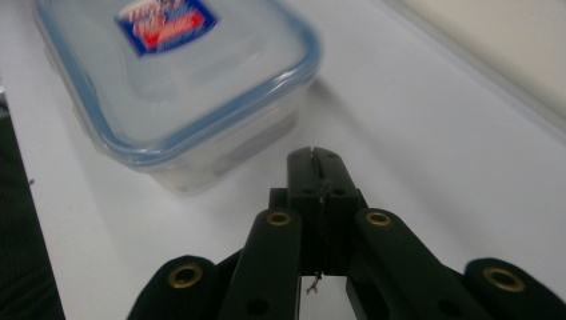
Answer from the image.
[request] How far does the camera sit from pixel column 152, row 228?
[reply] 5.3 inches
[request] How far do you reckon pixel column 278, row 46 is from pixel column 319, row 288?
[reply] 3.9 inches
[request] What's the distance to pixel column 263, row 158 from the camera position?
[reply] 6.0 inches
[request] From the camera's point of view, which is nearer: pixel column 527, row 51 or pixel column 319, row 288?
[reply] Pixel column 319, row 288
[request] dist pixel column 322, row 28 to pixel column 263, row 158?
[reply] 4.2 inches
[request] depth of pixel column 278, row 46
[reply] 4.6 inches
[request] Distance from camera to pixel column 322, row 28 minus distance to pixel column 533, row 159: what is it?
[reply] 2.0 inches
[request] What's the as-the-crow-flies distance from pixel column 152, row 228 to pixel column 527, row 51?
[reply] 8.9 inches
